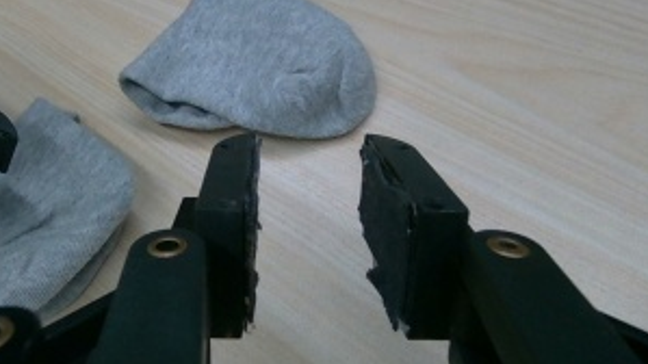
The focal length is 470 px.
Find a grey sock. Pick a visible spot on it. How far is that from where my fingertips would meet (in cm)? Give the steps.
Where the fingertips would meet: at (307, 170), depth ~ 11.2 cm
Grey sock: at (258, 66), depth ~ 19.2 cm
Ahead = object depth - fingertip depth = 19.2 - 11.2 = 8.0 cm
Right of the fingertips ~ -1.3 cm
Down from the fingertips ~ -3.8 cm
Straight-line distance = sqrt(ahead**2 + right**2 + down**2) = sqrt(8.0**2 + (-1.3)**2 + (-3.8)**2) = 9.0 cm
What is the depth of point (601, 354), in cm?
4.9
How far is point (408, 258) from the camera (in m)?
0.074
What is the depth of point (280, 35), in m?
0.193
